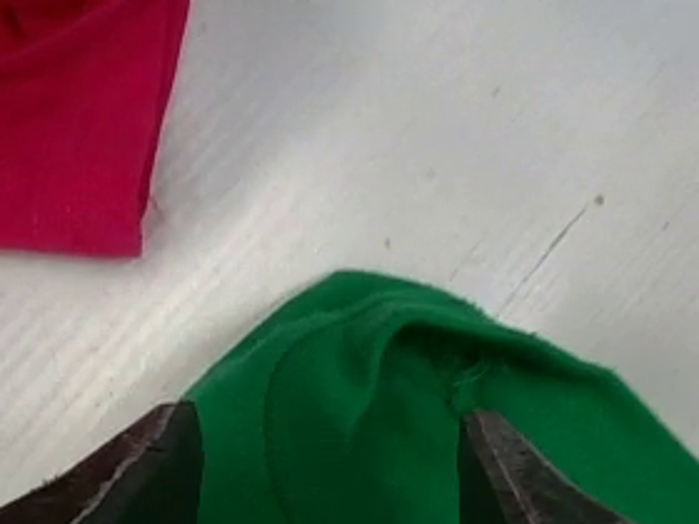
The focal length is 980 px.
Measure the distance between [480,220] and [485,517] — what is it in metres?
0.12

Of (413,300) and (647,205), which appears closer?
(413,300)

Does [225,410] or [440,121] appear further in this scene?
[440,121]

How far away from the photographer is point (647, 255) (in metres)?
0.23

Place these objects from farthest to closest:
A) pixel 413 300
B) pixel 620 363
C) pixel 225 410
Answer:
1. pixel 620 363
2. pixel 413 300
3. pixel 225 410

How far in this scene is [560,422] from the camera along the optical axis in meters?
0.19

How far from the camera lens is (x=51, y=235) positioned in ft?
0.65

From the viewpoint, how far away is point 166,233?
8.30 inches

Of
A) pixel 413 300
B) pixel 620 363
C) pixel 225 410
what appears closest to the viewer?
pixel 225 410

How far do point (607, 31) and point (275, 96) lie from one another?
8.3 cm

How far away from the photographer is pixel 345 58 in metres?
0.23

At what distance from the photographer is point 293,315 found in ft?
0.68

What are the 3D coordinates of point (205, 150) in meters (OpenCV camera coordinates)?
(-0.031, -0.024, 0.215)

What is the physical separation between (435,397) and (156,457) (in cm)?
8.1

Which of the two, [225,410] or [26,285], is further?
[26,285]

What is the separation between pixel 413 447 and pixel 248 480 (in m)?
0.03

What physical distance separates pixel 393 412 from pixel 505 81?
8.8cm

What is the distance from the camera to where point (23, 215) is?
7.77 inches

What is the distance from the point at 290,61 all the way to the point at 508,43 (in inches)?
2.05

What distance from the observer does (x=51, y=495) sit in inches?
4.15

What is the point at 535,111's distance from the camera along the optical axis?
233mm

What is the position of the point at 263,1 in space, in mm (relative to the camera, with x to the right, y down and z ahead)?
(-19, -58, 224)

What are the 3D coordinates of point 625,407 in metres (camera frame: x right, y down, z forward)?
(0.055, 0.029, 0.194)
